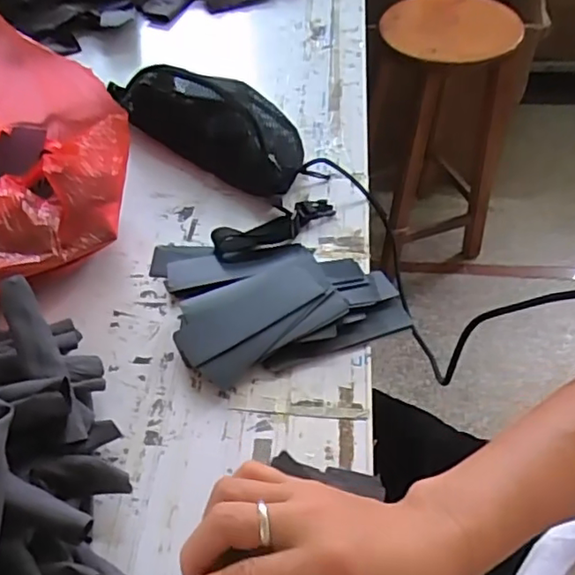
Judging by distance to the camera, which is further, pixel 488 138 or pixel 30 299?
pixel 488 138

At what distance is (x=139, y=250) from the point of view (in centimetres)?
67.0

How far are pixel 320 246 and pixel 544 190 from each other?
137.1 centimetres

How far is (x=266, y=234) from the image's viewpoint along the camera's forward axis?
2.169 feet

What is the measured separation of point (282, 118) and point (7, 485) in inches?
21.94

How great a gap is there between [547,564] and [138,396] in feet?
1.15

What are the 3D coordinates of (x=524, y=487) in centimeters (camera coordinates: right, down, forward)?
(13.1, 11.2, 34.2)

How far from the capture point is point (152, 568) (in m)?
0.45

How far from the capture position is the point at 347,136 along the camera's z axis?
792 millimetres

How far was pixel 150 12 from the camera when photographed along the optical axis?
3.288 ft

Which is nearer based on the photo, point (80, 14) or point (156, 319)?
point (156, 319)

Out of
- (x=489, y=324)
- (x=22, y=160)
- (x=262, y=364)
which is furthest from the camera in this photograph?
(x=489, y=324)

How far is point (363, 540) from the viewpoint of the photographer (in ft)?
0.93

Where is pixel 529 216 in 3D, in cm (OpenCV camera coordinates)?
(69.0, -20.3, 177.4)

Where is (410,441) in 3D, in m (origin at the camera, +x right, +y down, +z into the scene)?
(0.193, 0.245, 0.954)

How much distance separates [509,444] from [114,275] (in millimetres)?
437

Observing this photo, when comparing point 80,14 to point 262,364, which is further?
point 80,14

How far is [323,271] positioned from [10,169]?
1.351 feet

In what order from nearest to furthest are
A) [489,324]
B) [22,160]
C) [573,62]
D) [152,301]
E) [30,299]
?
[30,299] < [152,301] < [22,160] < [489,324] < [573,62]

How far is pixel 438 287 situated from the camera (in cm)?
163.4

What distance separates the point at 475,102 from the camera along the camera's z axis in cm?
151.8

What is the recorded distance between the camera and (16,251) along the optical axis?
55.8cm

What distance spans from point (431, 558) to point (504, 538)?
0.167 feet
